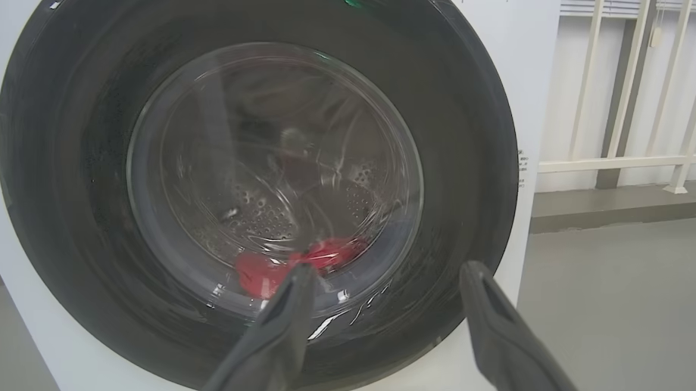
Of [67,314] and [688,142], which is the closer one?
[67,314]

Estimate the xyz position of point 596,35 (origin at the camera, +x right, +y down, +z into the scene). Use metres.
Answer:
(0.914, -0.594, 1.315)

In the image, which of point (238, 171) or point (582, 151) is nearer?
point (238, 171)

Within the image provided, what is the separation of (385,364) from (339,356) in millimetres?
56

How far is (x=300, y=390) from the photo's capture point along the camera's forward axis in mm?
431

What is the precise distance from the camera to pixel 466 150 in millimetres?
365

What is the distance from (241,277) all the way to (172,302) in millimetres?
95

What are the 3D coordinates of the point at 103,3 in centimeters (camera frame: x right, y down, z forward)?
(-18.2, -14.3, 30.5)

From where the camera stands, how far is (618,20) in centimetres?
135.3

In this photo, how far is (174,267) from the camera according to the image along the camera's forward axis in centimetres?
43.1

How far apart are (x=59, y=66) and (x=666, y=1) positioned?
1.767m

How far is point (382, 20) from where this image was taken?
1.066 ft

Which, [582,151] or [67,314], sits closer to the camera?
[67,314]

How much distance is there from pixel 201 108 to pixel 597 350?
0.914 meters

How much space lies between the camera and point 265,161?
0.460 m

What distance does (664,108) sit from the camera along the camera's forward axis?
4.526ft

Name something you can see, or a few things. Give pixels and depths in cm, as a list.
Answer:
- perforated steel drum [259, 215]: 49.4 cm

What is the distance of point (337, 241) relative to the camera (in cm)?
50.7
